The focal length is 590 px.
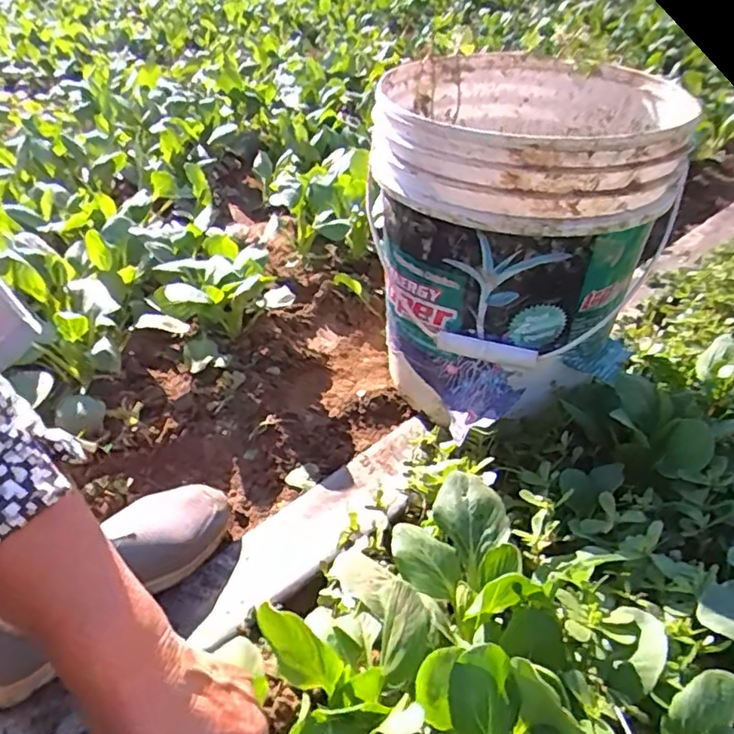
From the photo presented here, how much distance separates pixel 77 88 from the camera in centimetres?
156.5

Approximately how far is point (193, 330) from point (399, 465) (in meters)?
0.379

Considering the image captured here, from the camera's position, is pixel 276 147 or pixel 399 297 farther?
pixel 276 147

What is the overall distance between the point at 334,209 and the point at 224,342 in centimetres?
30.9

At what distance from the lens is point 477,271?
0.576 m

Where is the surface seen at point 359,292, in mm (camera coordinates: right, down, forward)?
(-12, -113, 902)

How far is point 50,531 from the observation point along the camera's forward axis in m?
0.283

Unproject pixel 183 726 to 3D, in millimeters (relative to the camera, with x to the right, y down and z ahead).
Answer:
(-90, 176, 291)

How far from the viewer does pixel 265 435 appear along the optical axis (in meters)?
0.720

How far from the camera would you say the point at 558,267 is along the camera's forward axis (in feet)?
1.815

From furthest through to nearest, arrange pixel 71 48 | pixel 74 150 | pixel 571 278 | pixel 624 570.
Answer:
pixel 71 48, pixel 74 150, pixel 571 278, pixel 624 570

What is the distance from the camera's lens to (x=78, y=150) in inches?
44.52

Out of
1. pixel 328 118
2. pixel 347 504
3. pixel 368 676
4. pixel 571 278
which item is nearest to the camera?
pixel 368 676

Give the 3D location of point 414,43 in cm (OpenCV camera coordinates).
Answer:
(16.6, -112.5, 206.4)

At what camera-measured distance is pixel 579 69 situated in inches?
26.33

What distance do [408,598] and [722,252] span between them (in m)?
0.846

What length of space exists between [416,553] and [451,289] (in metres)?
0.264

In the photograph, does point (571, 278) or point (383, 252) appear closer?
point (571, 278)

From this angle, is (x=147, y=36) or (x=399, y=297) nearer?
(x=399, y=297)

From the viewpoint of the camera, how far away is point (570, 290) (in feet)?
1.876

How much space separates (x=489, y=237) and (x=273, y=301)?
0.404 m

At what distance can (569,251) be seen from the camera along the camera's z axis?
0.537 meters

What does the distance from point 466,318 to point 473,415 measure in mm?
101
